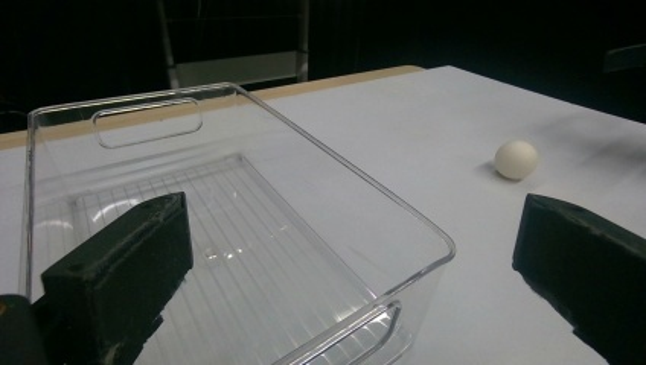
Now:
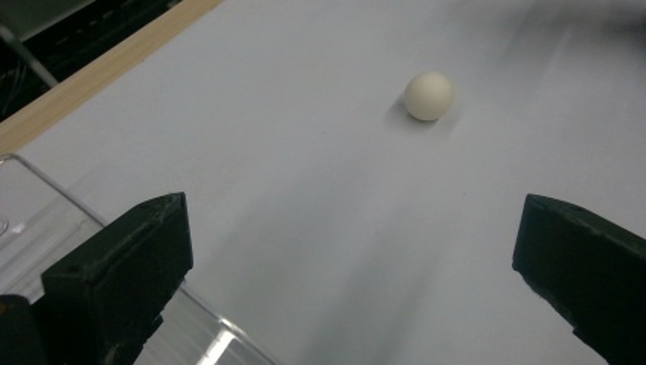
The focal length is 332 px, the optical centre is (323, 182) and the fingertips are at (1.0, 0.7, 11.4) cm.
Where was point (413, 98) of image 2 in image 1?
[502, 157]
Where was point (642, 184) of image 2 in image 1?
out of view
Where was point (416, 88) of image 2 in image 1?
[505, 149]
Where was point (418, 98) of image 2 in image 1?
[506, 157]
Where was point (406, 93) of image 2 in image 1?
[495, 156]
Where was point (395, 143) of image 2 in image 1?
[480, 186]
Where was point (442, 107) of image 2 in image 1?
[527, 168]
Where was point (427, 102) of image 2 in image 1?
[514, 162]
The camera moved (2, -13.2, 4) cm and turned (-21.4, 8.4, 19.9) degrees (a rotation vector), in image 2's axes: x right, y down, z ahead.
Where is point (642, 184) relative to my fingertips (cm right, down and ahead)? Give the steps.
Match in image 1: out of view, so can't triangulate
Depth by eye ≈ 24.1 cm
Right of the camera ≈ 23.4 cm
Down from the camera ≈ 0.1 cm
Offset = (right, down, depth) - fingertips = (23.4, 0.1, 24.1) - (1.0, 0.7, 11.4) = (22.4, -0.6, 12.7) cm
If I closed now, would that point be between the fingertips? no
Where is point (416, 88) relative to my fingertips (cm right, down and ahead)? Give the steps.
Match in image 1: (505, 149)
Lens distortion: small
With the camera's turn undone = (505, 149) rotated by (21.4, -8.4, -19.9) degrees = (422, -38)
Parallax in y = -38 - 88 = -126 px
Pixels from centre = -38 - 182 = -220 px
Depth = (focal length · move down - pixels from centre · move ahead) / parallax = (332 · (-13.2) - (-220) · 4) / (-126) = (-4382.4 - (-880)) / (-126) = -3502.4 / (-126) = 27.8 cm
Right of the camera = (x - centre x) · depth / focal length = (416 - 323) · 27.8 / 332 = 7.8 cm
Down from the camera = (y - centre y) · depth / focal length = (88 - 182) · 27.8 / 332 = -7.9 cm
Offset = (right, down, depth) - fingertips = (7.8, -7.9, 27.8) - (1.0, 0.7, 11.4) = (6.8, -8.6, 16.4) cm
If I closed now, would that point be between the fingertips? no
